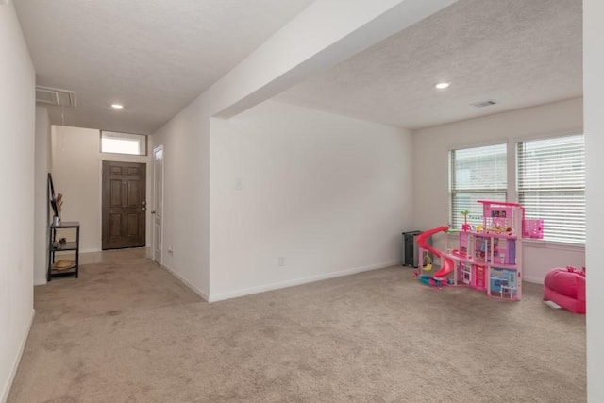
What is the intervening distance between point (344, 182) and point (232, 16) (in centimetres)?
315

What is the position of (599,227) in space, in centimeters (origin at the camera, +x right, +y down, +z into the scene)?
(94, 8, 101)

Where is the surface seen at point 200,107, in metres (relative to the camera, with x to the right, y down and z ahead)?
(-1.27, -1.18, 3.98)

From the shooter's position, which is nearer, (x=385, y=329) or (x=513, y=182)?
(x=385, y=329)

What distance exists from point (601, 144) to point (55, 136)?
815 centimetres

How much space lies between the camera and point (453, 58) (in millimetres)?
2904

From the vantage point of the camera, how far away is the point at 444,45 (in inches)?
105

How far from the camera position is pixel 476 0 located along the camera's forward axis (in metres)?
2.09

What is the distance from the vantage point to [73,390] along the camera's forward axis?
2.04 m

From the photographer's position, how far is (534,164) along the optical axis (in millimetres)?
4527

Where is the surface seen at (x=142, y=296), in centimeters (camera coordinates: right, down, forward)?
(-195, 116, 390)

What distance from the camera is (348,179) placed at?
5043mm

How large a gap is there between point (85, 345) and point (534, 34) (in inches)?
173

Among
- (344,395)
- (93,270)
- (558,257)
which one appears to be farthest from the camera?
(93,270)

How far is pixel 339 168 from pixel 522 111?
2730 mm

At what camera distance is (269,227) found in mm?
4203

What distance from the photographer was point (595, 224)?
102 cm

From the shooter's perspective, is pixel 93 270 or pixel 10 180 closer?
pixel 10 180

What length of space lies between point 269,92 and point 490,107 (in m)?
3.37

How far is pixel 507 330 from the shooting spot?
2.92 meters

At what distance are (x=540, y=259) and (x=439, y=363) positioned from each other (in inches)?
127

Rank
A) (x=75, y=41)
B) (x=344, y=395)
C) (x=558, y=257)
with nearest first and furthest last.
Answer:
(x=344, y=395) → (x=75, y=41) → (x=558, y=257)

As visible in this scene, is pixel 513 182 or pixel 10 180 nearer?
pixel 10 180
